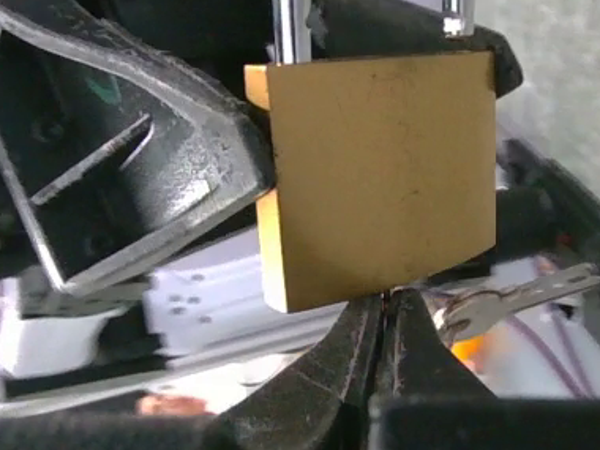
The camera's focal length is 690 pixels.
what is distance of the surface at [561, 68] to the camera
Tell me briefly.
That's 49.3 cm.
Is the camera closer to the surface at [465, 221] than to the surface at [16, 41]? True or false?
True
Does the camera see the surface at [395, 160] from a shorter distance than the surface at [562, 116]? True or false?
True
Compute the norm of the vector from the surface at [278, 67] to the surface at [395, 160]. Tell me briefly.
It comes to 2.8 cm.
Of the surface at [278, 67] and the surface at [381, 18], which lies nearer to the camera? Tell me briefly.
Closer: the surface at [278, 67]
